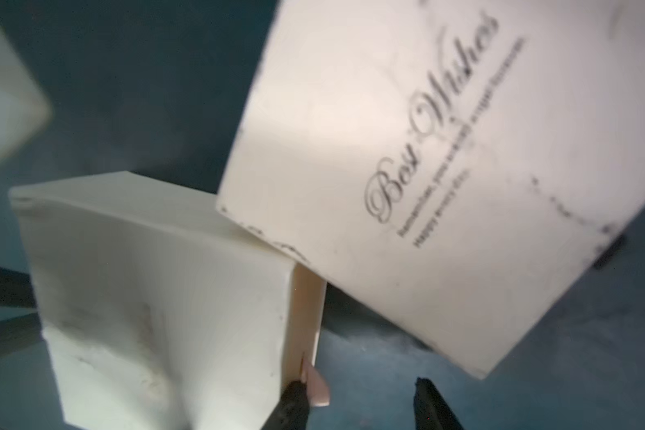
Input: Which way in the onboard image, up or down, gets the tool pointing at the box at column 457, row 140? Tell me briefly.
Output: Go up to aim at the box at column 457, row 140.
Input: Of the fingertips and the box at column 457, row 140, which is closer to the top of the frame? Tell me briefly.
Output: The box at column 457, row 140 is nearer the top of the frame than the fingertips.
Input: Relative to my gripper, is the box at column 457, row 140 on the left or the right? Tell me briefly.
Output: Right for the box at column 457, row 140.
